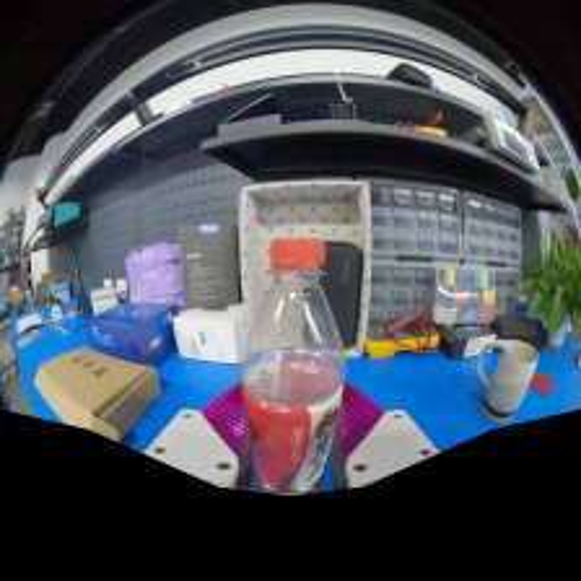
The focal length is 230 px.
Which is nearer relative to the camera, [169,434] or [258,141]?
[169,434]

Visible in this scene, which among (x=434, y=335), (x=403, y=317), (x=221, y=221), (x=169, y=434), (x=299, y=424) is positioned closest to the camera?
(x=169, y=434)

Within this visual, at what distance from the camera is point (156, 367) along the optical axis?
38.8 cm

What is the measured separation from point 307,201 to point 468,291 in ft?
1.40

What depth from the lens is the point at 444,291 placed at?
418 millimetres

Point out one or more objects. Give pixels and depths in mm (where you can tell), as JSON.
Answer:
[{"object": "grey cup", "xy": [512, 379]}, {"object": "green plant", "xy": [553, 281]}, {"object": "blue box", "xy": [130, 333], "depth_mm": 333}, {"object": "blue table", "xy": [416, 395], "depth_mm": 293}, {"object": "white box", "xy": [213, 330], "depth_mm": 416}, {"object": "clear plastic bottle", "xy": [291, 364]}]

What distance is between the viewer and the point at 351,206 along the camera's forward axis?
44.5 cm

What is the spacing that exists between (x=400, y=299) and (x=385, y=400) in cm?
26.8

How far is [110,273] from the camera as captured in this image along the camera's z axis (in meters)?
0.84

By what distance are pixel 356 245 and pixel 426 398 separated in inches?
12.20

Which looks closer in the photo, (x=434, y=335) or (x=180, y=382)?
(x=180, y=382)

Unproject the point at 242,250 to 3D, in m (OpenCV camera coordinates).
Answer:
(-0.096, -0.076, 0.429)

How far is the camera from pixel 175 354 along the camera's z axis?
1.503 feet

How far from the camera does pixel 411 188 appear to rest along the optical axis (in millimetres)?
426

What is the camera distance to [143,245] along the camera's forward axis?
0.76m

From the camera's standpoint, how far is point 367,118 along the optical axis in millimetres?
532

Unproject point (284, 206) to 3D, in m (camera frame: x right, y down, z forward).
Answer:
(-0.017, -0.182, 0.473)

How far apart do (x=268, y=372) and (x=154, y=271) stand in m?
0.54
